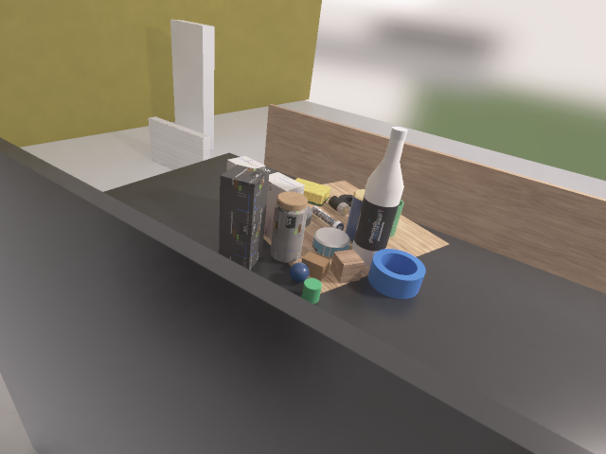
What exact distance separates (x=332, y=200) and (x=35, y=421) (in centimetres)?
94.0

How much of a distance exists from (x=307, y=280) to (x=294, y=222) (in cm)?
12.1

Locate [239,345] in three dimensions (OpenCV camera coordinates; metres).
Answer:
(-0.051, 0.095, 0.296)

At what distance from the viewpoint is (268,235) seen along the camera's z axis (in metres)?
0.87

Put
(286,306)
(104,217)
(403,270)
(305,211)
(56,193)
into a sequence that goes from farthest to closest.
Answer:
1. (403,270)
2. (305,211)
3. (56,193)
4. (104,217)
5. (286,306)

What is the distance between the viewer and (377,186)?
2.429ft

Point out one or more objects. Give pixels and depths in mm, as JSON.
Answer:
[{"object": "can", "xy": [329, 241], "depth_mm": 829}, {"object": "block", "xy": [316, 265], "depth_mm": 748}, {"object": "jar", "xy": [289, 226], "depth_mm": 744}]

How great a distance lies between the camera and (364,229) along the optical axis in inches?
31.27

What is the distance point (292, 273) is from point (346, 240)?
17.6 cm

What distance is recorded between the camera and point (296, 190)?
0.81 metres

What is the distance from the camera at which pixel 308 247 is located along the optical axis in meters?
0.86

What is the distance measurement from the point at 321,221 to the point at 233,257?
0.30 meters

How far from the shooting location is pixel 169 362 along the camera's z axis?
1.233 ft

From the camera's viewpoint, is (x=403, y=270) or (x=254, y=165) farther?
(x=254, y=165)

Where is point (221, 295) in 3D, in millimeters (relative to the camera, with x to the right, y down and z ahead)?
(-63, 53, 283)

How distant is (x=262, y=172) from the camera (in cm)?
70.7

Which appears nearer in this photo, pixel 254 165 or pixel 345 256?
pixel 345 256

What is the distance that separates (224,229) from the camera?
72.5cm
